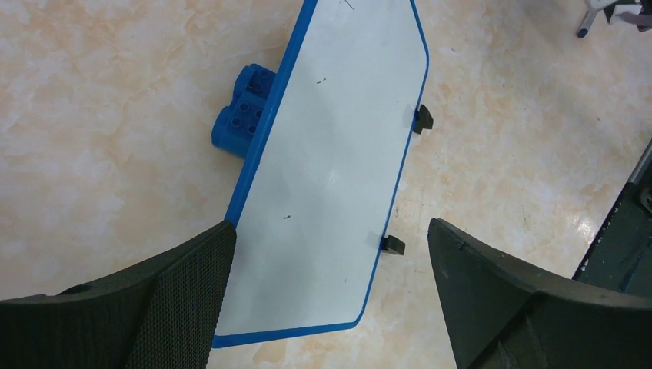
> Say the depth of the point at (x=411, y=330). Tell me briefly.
Looks like 356 mm.
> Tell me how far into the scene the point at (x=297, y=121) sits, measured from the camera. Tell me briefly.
Depth: 185 mm.
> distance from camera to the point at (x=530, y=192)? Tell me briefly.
417 mm, roughly.
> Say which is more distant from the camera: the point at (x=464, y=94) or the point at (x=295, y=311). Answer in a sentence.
The point at (x=464, y=94) sits farther back.
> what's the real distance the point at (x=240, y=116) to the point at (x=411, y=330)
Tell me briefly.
roughly 283 mm
